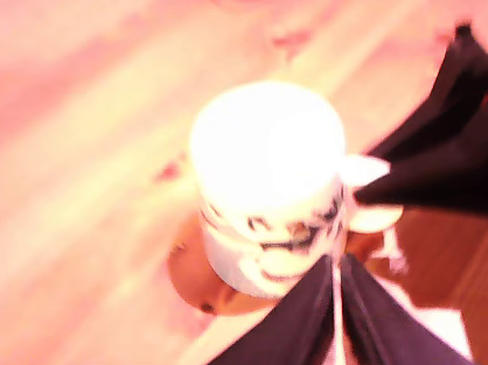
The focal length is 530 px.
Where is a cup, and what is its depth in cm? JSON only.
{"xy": [267, 146], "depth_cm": 24.3}
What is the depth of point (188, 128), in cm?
35.9
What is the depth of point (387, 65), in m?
0.401
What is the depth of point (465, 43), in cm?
28.4
